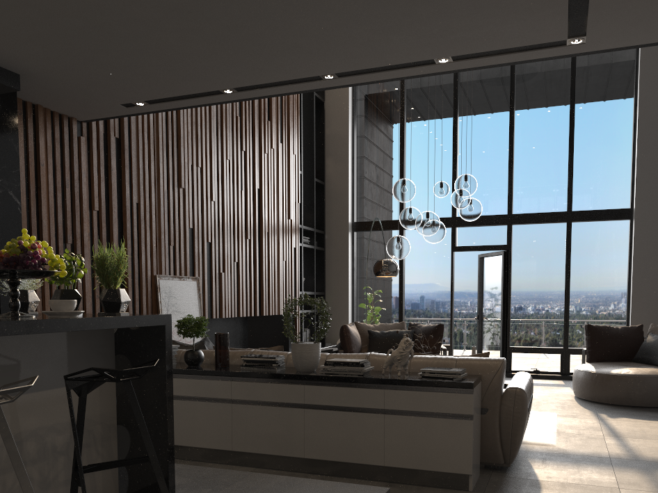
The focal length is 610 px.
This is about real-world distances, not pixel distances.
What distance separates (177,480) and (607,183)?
8.14 meters

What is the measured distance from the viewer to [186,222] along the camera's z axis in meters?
6.35

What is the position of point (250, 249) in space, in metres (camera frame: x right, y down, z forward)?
(-0.98, 0.04, 7.63)

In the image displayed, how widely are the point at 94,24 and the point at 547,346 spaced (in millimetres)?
7970

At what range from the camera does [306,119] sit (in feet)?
33.6

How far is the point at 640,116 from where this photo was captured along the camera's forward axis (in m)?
8.94

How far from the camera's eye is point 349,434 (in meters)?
3.97

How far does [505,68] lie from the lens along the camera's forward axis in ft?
32.6

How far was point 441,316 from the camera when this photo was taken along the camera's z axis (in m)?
9.95

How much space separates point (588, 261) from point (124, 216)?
6.85m

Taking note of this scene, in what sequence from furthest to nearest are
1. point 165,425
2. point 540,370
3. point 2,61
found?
point 540,370, point 2,61, point 165,425

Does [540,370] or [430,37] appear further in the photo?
[540,370]

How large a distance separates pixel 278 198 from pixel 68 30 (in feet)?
16.6

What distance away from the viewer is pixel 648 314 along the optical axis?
340 inches

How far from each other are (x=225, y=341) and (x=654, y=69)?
754 cm

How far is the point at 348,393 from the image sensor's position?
4.00 m

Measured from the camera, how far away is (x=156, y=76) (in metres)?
4.13

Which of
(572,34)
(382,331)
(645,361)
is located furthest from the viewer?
(382,331)

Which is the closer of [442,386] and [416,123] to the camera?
[442,386]

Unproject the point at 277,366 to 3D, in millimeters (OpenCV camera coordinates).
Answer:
(-378, 870, 4355)

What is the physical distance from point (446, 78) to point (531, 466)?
7348 mm

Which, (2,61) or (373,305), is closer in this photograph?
(2,61)

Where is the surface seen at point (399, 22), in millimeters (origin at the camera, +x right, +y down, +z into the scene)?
(365, -1140, 3376)
